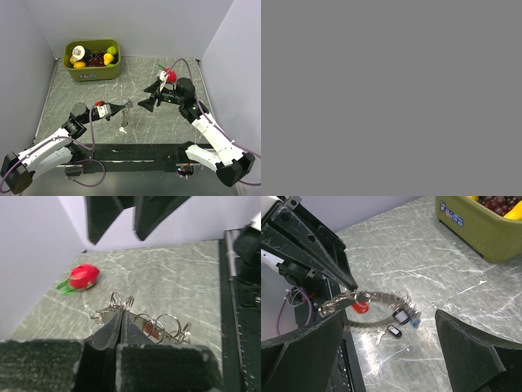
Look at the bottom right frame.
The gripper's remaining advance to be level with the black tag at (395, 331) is 12 cm.
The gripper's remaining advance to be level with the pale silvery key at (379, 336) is 11 cm.
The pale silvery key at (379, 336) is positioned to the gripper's left.
